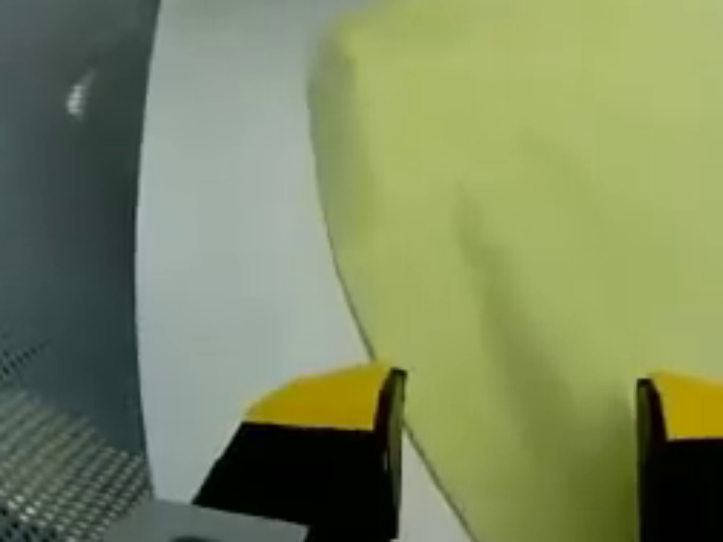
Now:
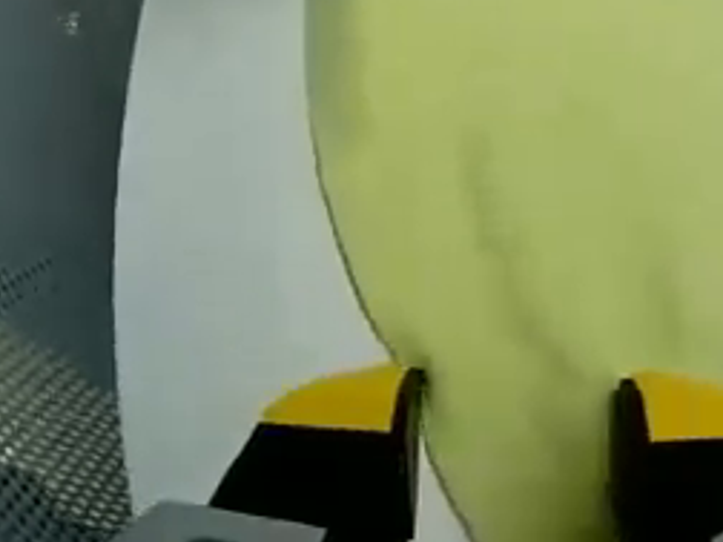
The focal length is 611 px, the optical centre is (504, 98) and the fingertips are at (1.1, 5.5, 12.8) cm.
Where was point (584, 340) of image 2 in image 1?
[588, 382]
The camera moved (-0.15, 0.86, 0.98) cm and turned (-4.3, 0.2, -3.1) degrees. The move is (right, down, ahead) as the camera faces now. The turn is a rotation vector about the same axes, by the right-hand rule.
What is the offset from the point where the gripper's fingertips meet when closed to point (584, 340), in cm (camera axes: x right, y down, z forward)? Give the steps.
Same point in image 1: (588, 382)
Lens distortion: too large to triangulate
Estimated depth ≈ 12.9 cm
Right of the camera ≈ 1.8 cm
Down from the camera ≈ 5.4 cm
From the fingertips = (right, down, depth) - fingertips = (1.8, 5.4, 12.9) - (1.1, 5.5, 12.8) = (0.7, -0.1, 0.1) cm
Is that point where the fingertips would close? yes
